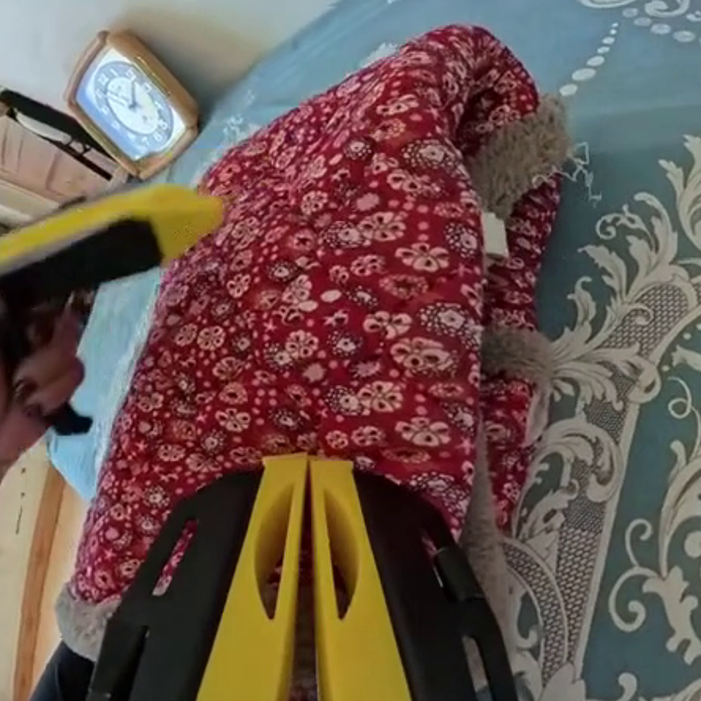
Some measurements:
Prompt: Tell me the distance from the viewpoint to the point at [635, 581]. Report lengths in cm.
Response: Close to 13.2 cm.

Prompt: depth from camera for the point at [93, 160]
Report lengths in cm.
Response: About 110.7 cm from the camera.

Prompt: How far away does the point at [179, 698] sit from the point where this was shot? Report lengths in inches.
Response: I'd estimate 1.9 in.

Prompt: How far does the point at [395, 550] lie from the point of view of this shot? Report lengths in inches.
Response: Looks like 3.2 in.

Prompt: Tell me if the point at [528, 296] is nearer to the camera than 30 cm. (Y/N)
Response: Y

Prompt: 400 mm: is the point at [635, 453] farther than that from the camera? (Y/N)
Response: N

